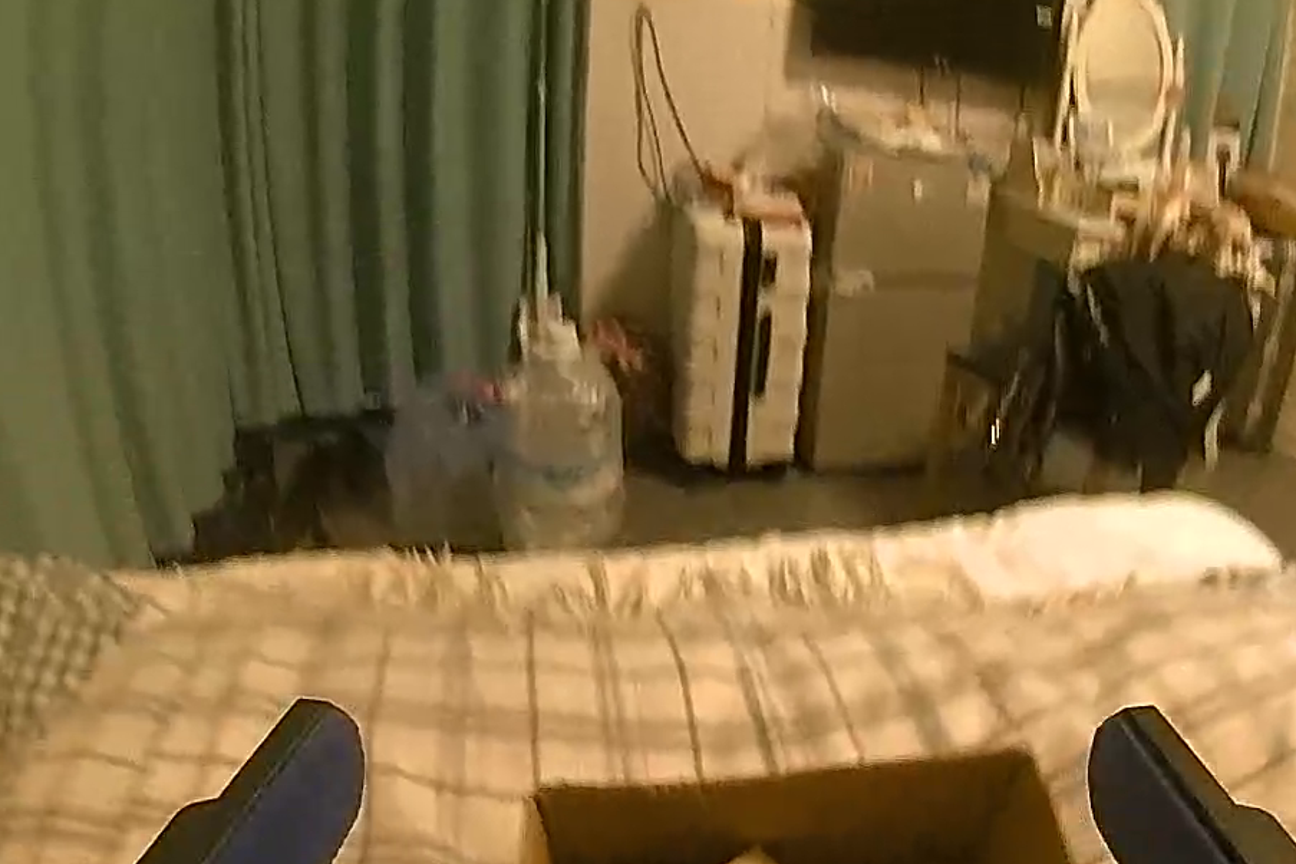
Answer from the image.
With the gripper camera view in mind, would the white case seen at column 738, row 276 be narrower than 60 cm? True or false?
true
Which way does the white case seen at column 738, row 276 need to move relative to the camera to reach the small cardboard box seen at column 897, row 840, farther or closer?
closer
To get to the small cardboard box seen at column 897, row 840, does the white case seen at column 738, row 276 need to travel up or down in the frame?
down
